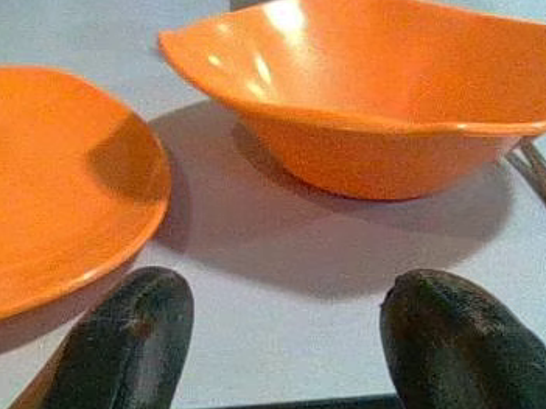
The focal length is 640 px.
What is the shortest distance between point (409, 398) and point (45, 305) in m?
0.147

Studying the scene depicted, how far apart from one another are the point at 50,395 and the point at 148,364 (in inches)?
0.51

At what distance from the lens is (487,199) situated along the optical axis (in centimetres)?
28.8

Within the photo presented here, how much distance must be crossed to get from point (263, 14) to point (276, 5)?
1.1 cm

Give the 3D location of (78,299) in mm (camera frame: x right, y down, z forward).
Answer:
(-66, 32, 211)

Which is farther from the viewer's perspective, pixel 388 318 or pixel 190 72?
pixel 190 72

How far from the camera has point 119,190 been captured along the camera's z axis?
0.262 metres

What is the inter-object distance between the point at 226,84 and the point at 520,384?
237 mm

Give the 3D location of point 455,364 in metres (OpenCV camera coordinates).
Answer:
(0.022, 0.020, 0.078)

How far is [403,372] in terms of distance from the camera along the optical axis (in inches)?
3.84

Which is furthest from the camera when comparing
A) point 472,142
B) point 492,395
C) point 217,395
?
point 472,142

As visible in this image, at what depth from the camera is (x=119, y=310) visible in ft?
0.265

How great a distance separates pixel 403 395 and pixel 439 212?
188 millimetres

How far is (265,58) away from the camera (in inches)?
12.87

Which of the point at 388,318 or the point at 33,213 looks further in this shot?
the point at 33,213

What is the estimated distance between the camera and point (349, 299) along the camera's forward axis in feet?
0.735

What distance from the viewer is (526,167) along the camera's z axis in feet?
1.035

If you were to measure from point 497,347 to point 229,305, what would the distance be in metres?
0.150

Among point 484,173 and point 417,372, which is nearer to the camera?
point 417,372

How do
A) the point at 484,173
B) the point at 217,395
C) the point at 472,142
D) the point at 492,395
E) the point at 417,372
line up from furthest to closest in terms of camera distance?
1. the point at 484,173
2. the point at 472,142
3. the point at 217,395
4. the point at 417,372
5. the point at 492,395

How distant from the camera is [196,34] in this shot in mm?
297

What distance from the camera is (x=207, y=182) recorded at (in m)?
0.289

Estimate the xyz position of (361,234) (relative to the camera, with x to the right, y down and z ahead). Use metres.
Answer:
(0.036, 0.012, 0.260)
